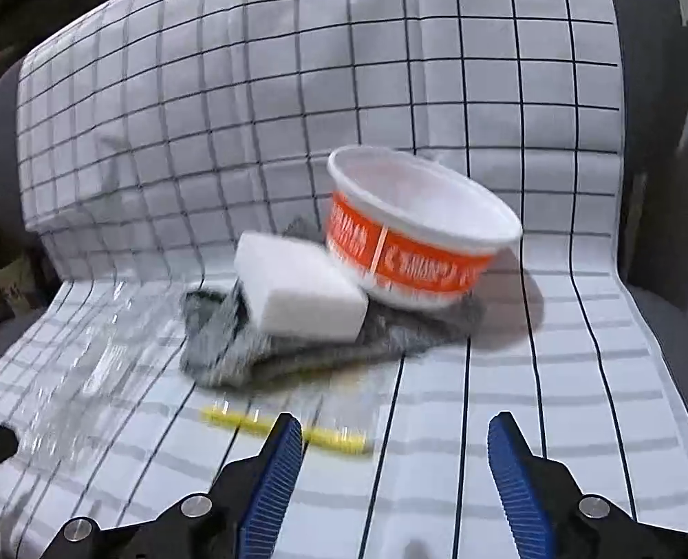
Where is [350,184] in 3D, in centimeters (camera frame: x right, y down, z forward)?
(0.3, -5.7, 25.3)

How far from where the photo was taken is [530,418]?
0.226 metres

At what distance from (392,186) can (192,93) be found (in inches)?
8.36

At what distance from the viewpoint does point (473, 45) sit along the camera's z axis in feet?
0.999

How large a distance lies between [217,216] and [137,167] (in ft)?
0.349

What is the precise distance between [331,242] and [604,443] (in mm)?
219

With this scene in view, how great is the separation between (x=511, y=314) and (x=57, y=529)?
371 mm

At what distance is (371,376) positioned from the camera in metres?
0.282

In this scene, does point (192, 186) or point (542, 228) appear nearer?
point (542, 228)

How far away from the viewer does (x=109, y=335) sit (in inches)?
15.45

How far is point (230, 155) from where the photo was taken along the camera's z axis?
384mm

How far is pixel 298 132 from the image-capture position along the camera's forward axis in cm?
36.6

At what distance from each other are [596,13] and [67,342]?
24.57 inches

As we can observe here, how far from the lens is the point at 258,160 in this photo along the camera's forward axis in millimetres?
384

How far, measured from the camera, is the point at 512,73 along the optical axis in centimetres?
30.3

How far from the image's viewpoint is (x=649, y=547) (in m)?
0.052

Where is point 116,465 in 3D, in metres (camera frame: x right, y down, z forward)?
(-0.156, 0.118, 0.235)

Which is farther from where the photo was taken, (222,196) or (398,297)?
(222,196)

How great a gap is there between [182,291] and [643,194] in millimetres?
592

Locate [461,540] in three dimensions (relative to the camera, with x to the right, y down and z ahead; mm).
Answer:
(55, 126, 172)

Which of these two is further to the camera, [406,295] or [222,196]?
[222,196]
